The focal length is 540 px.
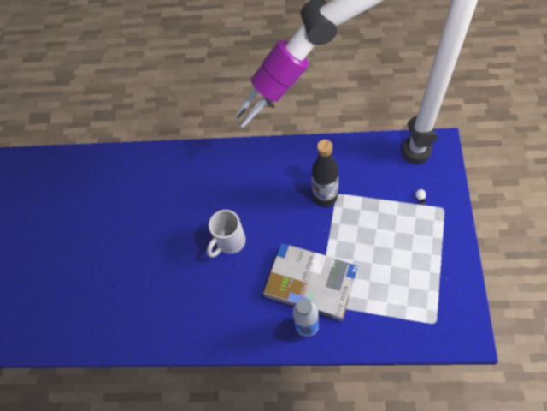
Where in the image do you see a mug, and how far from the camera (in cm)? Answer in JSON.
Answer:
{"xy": [223, 229], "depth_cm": 130.7}

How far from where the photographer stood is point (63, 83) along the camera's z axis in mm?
2385

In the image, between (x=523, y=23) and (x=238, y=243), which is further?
(x=523, y=23)

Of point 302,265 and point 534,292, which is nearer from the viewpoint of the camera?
point 302,265

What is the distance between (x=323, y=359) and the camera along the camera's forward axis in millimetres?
1161

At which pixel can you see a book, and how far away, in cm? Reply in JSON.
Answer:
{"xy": [311, 280], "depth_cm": 121.0}

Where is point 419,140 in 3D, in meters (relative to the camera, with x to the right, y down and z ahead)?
(0.337, -0.149, 1.253)

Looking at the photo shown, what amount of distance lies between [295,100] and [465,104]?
67.8 centimetres

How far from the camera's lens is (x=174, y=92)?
7.575ft

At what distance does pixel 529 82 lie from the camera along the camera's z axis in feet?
7.120

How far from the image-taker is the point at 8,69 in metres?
2.450

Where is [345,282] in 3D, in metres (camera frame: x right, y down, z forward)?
(0.160, 0.171, 1.201)

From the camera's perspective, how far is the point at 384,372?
1731mm

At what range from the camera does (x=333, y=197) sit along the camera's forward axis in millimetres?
1284

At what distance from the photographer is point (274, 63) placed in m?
0.990

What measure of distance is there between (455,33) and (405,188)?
0.443 metres

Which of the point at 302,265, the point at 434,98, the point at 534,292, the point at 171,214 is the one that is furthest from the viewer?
the point at 534,292

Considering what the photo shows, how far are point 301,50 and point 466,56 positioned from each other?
1518mm

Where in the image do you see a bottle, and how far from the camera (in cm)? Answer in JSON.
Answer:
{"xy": [325, 176], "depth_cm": 118.8}

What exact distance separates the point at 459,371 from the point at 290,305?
79.7 cm
